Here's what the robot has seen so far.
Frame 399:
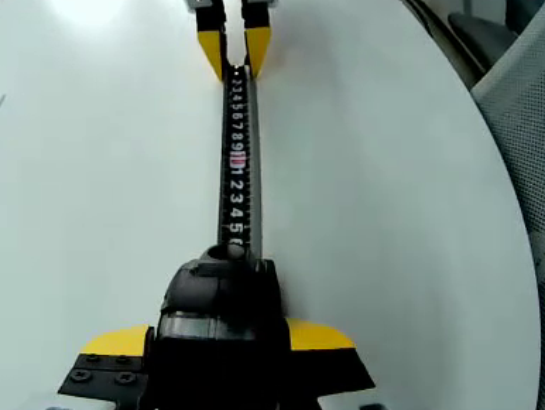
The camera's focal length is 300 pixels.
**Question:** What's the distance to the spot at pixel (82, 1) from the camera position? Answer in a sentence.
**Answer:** In this image, the depth of the spot at pixel (82, 1) is roughly 386 millimeters.

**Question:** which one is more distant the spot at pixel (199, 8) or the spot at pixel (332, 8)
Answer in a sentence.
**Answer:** Between the spot at pixel (199, 8) and the spot at pixel (332, 8), the greater distance from the camera belongs to the spot at pixel (332, 8).

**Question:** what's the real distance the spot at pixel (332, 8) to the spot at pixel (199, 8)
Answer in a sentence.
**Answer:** Going straight from the spot at pixel (332, 8) to the spot at pixel (199, 8) covers 202 millimeters.

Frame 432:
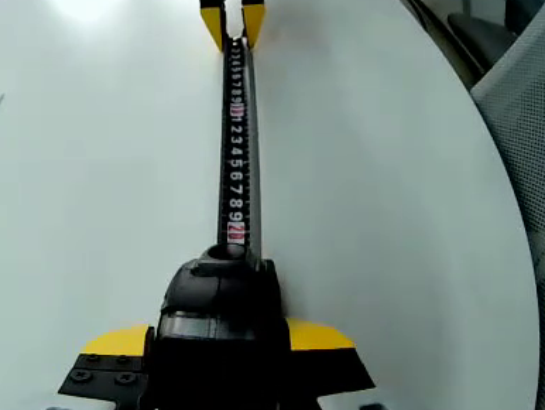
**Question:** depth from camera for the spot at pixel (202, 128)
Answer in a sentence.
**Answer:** Seen from the camera, the spot at pixel (202, 128) lies at a depth of 229 millimeters.

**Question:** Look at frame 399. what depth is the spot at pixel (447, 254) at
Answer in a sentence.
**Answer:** From where the picture was taken, the spot at pixel (447, 254) is about 185 millimeters away.

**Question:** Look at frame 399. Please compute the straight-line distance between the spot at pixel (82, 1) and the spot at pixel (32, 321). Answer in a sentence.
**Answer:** Going straight from the spot at pixel (82, 1) to the spot at pixel (32, 321) covers 559 millimeters.

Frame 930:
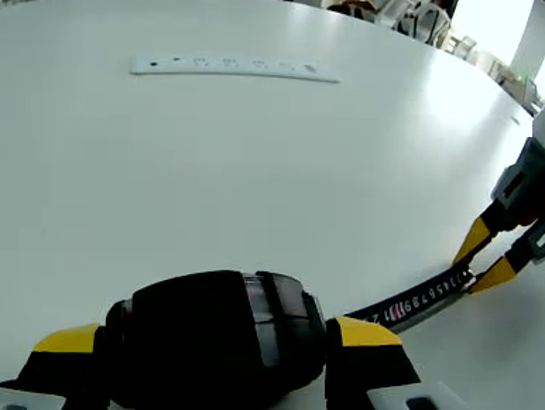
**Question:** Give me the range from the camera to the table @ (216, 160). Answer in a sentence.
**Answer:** The depth of the table @ (216, 160) is 236 millimeters.

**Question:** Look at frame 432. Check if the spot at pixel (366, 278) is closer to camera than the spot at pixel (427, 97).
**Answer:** Yep

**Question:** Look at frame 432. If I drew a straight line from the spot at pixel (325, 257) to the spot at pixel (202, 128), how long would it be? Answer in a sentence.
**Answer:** The distance separating the spot at pixel (325, 257) and the spot at pixel (202, 128) is roughly 137 millimeters.

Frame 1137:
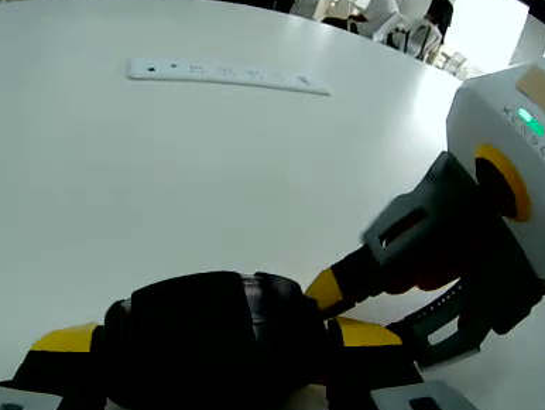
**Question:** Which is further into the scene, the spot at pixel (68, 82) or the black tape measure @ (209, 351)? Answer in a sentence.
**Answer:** For the spot at pixel (68, 82) versus the black tape measure @ (209, 351), the deeper object is the spot at pixel (68, 82).

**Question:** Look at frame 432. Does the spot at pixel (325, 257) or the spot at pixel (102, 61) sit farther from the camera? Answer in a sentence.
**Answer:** In terms of distance to the camera, between the spot at pixel (325, 257) and the spot at pixel (102, 61) the larger belongs to the spot at pixel (102, 61).

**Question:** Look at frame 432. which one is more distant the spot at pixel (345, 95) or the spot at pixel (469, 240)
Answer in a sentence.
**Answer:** Between the spot at pixel (469, 240) and the spot at pixel (345, 95), the one that lies farther from the camera is the spot at pixel (345, 95).

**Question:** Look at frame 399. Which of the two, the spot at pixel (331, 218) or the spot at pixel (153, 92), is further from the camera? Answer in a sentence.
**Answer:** Between the spot at pixel (331, 218) and the spot at pixel (153, 92), the more distant from the lens is the spot at pixel (153, 92).

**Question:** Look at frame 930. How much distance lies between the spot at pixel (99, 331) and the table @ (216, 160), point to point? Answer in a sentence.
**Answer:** Taking depth into account, the spot at pixel (99, 331) and the table @ (216, 160) are 171 millimeters apart.

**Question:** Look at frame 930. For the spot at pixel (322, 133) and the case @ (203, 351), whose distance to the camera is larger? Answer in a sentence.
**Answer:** Measured from the camera, the farther of the spot at pixel (322, 133) and the case @ (203, 351) is the spot at pixel (322, 133).

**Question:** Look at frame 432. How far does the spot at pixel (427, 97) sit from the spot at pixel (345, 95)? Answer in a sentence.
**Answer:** Going straight from the spot at pixel (345, 95) to the spot at pixel (427, 97) covers 88 millimeters.

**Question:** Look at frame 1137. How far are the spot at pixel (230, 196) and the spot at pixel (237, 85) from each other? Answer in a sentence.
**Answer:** The Euclidean distance from the spot at pixel (230, 196) to the spot at pixel (237, 85) measures 193 millimeters.

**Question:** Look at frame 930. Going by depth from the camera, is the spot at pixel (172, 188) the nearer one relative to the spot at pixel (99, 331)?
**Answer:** Nope

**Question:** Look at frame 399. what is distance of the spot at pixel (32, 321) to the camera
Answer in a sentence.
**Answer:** In camera coordinates, the spot at pixel (32, 321) has a depth of 155 millimeters.

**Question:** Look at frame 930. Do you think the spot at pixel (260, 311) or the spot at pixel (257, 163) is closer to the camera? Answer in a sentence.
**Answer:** In the comparison between the spot at pixel (260, 311) and the spot at pixel (257, 163), the closer to the camera is the spot at pixel (260, 311).

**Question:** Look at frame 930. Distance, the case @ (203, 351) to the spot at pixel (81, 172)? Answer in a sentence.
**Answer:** The distance of the case @ (203, 351) from the spot at pixel (81, 172) is about 182 millimeters.

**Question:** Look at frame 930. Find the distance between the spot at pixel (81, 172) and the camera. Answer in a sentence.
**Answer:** The camera sees the spot at pixel (81, 172) at a depth of 192 millimeters.

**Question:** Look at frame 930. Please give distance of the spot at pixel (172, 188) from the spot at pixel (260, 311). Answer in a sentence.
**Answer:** Measured in 3D, the distance from the spot at pixel (172, 188) to the spot at pixel (260, 311) is 144 millimeters.

